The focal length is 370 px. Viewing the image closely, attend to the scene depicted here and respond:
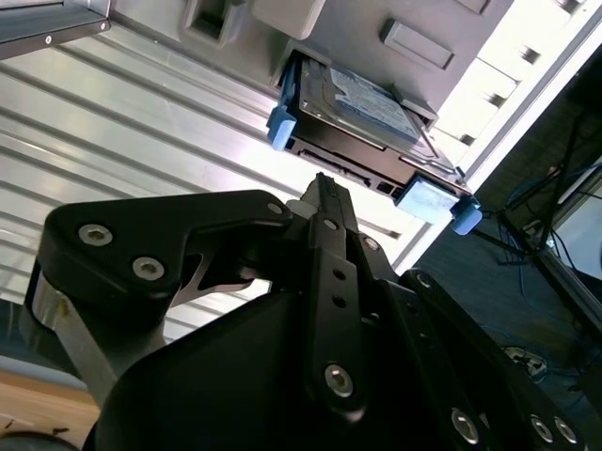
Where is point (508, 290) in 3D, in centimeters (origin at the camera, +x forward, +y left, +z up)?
(152.3, -85.9, -28.1)

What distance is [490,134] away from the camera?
1.094ft

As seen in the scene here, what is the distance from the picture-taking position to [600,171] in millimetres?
1125

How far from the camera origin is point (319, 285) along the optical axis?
8.9 cm

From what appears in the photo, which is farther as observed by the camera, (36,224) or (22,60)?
(36,224)

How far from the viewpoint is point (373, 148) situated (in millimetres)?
178

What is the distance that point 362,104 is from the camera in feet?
0.734

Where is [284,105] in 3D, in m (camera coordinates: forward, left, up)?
(0.175, 0.007, 0.055)

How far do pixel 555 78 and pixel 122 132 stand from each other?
1.234ft

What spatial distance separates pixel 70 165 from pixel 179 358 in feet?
1.185

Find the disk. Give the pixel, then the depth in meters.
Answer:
[362,107], 0.218 meters

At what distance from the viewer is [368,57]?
28.9cm

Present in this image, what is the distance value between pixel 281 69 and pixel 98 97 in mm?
171

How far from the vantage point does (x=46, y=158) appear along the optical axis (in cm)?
35.1

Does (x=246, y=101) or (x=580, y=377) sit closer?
(x=246, y=101)

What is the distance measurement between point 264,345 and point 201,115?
29.0cm

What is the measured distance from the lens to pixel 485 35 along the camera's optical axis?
28.0 cm

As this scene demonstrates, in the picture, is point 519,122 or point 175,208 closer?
point 175,208
